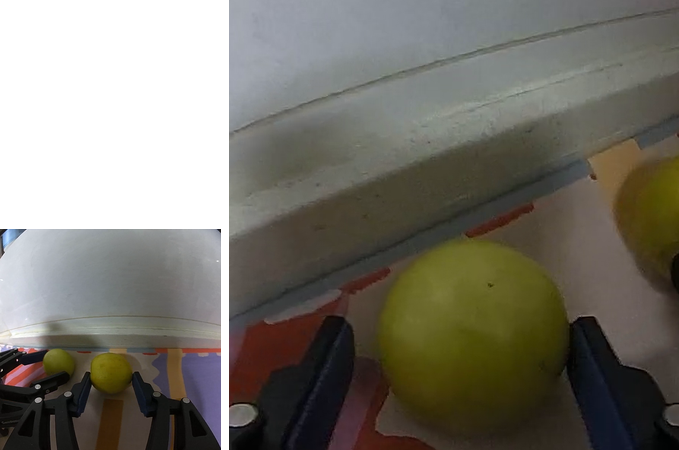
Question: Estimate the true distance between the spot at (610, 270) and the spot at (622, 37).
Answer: 3.4 inches

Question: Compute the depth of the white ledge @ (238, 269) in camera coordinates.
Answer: 4.7 inches

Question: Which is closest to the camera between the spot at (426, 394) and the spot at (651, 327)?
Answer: The spot at (426, 394)

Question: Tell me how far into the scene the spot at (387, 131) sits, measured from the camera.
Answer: 5.0 inches

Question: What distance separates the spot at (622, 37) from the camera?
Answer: 6.1 inches

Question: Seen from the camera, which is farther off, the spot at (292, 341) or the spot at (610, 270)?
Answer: The spot at (610, 270)

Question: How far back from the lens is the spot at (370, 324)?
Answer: 5.3 inches

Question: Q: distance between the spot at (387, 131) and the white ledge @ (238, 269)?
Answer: 2.2 inches

